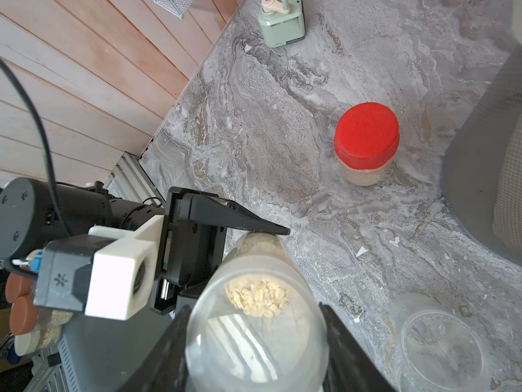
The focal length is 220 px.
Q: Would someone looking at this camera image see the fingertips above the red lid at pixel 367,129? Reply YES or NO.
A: NO
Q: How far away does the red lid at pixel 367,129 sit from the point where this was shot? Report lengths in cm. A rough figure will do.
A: 25cm
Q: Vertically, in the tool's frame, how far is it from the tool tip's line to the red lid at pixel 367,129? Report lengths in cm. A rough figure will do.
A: Up 4cm
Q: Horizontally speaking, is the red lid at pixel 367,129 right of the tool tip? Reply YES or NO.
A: YES
